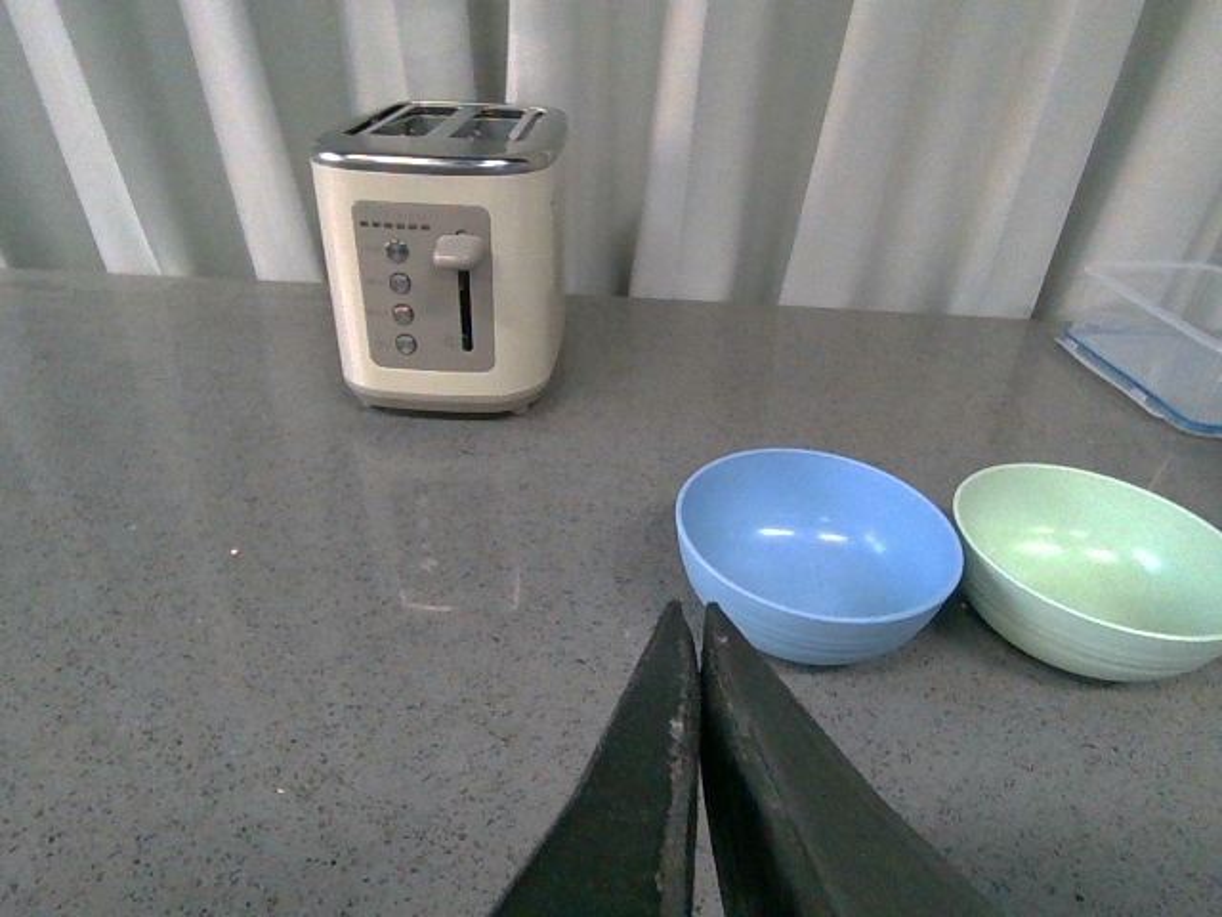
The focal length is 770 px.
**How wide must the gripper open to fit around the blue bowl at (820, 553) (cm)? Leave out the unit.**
12.6

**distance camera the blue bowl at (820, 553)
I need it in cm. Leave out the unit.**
40.5

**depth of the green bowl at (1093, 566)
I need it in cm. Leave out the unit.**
40.4

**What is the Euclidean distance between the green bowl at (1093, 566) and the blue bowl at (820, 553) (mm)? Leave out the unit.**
147

